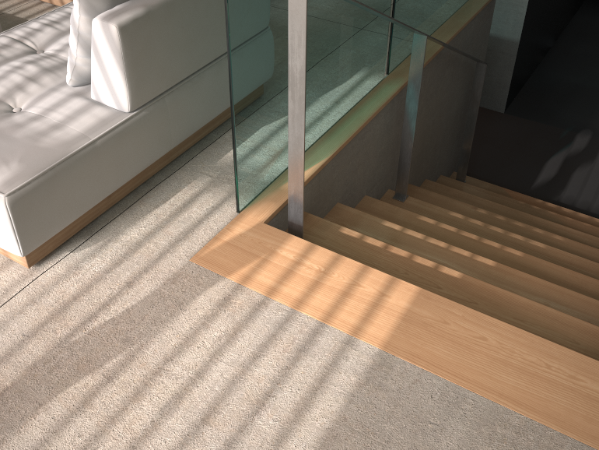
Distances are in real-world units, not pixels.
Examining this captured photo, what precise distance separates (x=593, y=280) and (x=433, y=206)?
3.17ft

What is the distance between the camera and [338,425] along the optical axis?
202cm

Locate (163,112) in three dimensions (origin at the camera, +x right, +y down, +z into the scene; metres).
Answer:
(-0.55, -0.45, 2.74)

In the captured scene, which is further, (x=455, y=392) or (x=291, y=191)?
(x=291, y=191)

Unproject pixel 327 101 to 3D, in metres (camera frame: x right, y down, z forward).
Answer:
(0.13, -0.56, 3.09)

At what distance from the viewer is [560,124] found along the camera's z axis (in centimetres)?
609

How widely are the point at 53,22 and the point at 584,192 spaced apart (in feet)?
13.4

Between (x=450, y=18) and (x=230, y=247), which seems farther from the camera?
(x=450, y=18)

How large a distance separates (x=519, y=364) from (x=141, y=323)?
122cm

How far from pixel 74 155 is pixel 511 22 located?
444cm

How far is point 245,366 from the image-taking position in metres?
2.17

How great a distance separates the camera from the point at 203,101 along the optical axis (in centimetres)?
294

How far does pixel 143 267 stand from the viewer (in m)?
2.50

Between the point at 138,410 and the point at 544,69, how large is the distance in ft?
19.9

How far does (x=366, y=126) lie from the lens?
3.32 m

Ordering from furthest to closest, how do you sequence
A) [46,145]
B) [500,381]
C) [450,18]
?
[450,18], [46,145], [500,381]

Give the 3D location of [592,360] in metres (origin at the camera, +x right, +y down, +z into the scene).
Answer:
(0.92, 0.42, 2.21)

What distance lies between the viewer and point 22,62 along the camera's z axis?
112 inches

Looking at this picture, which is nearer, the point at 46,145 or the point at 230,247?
the point at 46,145

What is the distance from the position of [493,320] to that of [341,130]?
49.4 inches

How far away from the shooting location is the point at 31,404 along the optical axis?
2.06 m

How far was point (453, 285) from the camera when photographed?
2685 mm

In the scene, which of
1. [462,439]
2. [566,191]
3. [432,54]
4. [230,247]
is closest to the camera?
[462,439]
